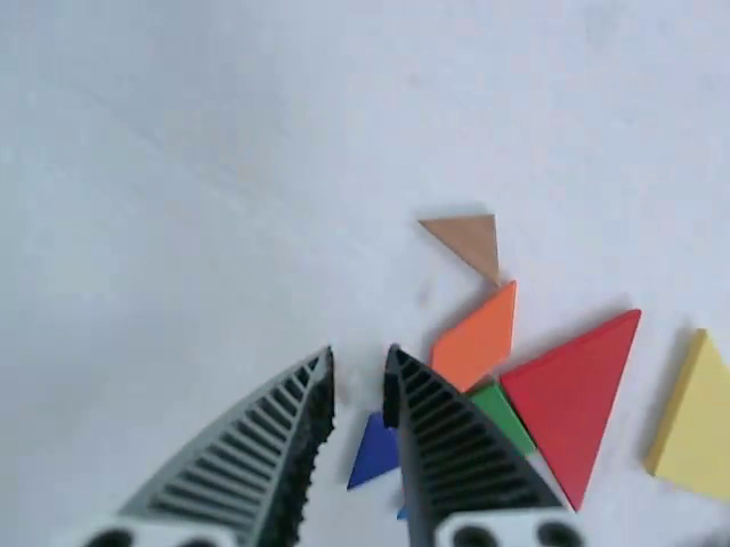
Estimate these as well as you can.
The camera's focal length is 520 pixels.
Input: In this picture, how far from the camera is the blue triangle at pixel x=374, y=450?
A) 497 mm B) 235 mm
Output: B
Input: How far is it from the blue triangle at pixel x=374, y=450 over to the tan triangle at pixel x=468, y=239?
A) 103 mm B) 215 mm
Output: A
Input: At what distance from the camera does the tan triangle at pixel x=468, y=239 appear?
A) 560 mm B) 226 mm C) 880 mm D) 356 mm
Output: B
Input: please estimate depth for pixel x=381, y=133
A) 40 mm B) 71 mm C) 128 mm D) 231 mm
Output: D
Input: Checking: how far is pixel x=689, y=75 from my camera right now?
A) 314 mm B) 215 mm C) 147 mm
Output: B
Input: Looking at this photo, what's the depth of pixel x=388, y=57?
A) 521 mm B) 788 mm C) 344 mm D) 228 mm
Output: D
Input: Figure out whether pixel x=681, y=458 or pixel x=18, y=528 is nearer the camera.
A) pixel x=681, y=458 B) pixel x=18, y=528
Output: A
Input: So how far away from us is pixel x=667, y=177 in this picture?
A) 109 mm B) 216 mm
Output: B
